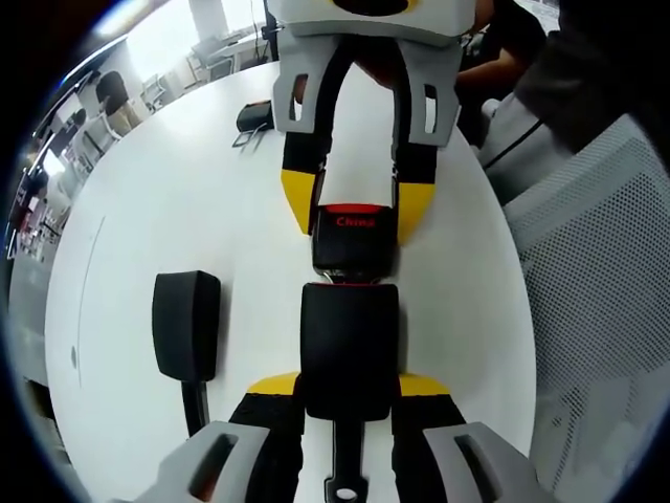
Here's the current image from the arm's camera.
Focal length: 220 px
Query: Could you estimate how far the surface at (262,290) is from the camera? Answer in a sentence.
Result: In camera coordinates, the surface at (262,290) has a depth of 0.145 metres.
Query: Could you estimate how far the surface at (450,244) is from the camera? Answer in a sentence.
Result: In camera coordinates, the surface at (450,244) has a depth of 0.152 metres.
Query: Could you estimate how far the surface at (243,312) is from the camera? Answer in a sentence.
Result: In camera coordinates, the surface at (243,312) has a depth of 0.140 metres.
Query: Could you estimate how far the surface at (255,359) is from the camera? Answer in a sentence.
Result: In camera coordinates, the surface at (255,359) has a depth of 0.129 metres.
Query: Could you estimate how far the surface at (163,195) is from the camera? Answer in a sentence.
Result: In camera coordinates, the surface at (163,195) has a depth of 0.190 metres.
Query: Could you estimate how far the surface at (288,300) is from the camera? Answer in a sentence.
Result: In camera coordinates, the surface at (288,300) has a depth of 0.143 metres.
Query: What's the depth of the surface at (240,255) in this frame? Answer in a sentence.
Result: The surface at (240,255) appears at a camera distance of 0.156 metres.
